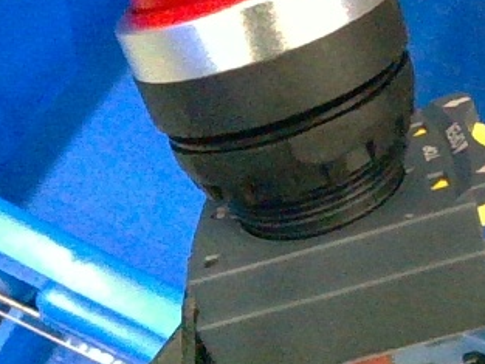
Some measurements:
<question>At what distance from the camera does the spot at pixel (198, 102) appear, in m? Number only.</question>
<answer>0.07</answer>
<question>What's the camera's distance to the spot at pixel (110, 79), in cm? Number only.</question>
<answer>41</answer>
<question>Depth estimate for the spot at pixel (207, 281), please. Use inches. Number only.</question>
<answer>3</answer>
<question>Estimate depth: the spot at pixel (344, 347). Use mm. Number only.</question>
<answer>73</answer>
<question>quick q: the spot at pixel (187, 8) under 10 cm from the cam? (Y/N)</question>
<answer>Y</answer>
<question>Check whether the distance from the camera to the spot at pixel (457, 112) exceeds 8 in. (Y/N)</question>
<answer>N</answer>
